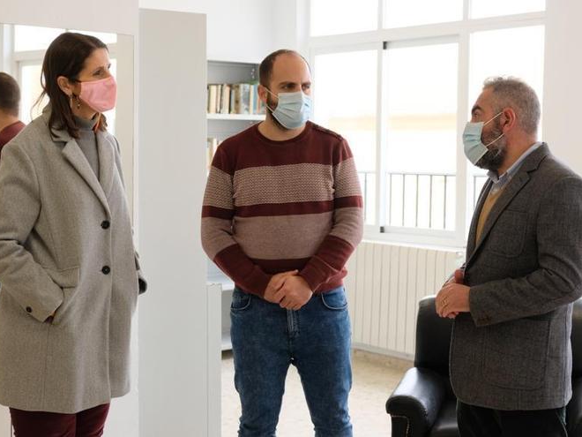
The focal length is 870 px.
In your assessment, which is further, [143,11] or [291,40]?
[291,40]

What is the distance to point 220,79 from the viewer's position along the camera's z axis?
6583 millimetres

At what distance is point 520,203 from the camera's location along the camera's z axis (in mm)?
2295

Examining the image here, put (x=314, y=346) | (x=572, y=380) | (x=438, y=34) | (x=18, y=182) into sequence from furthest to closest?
1. (x=438, y=34)
2. (x=572, y=380)
3. (x=314, y=346)
4. (x=18, y=182)

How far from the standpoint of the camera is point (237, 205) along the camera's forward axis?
8.97 feet

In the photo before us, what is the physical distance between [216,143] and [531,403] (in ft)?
14.5

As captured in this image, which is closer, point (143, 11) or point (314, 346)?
point (314, 346)

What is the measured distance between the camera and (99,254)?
7.52 feet

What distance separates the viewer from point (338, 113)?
6.79m

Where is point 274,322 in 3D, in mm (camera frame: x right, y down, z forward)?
(-50, 319, 2681)

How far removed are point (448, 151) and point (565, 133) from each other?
1.13 meters

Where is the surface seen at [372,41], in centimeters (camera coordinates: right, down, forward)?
(59, -128, 634)

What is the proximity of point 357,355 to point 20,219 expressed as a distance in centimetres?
431

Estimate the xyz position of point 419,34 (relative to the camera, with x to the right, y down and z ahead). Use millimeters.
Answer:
(874, -1250, 5973)

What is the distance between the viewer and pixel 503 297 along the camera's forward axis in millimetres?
2265

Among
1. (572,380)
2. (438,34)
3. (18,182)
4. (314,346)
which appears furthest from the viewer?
(438,34)

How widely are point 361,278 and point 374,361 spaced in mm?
581

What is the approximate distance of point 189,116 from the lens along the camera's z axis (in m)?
3.56

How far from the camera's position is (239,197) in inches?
107

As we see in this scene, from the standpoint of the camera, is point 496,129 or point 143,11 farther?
point 143,11

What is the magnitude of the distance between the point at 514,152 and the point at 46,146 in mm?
1259

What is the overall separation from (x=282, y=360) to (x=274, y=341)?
0.07 metres

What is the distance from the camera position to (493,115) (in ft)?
7.96
